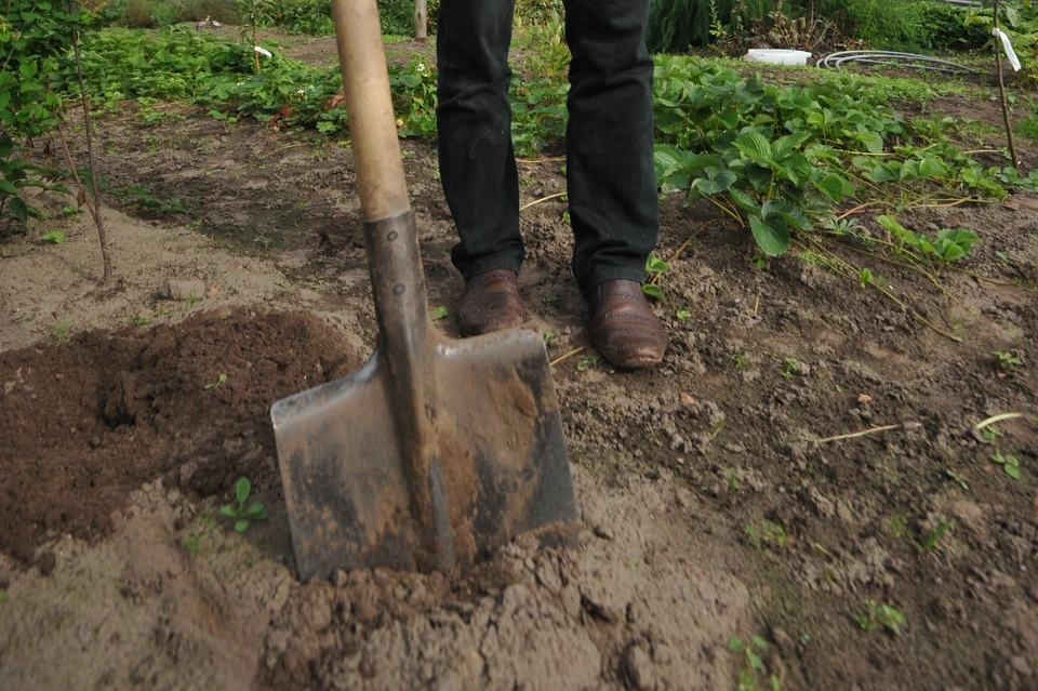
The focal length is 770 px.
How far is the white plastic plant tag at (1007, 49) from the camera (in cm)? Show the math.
Edge pixels: (995, 27), (1020, 69)
Real size ≈ 19.9 cm
Size in pixels = sqrt((1020 - 995)^2 + (69 - 27)^2) = 49 px
Distance from the camera = focal length * real size / size in pixels = 770 * 19.9 / 49 = 312.7 cm
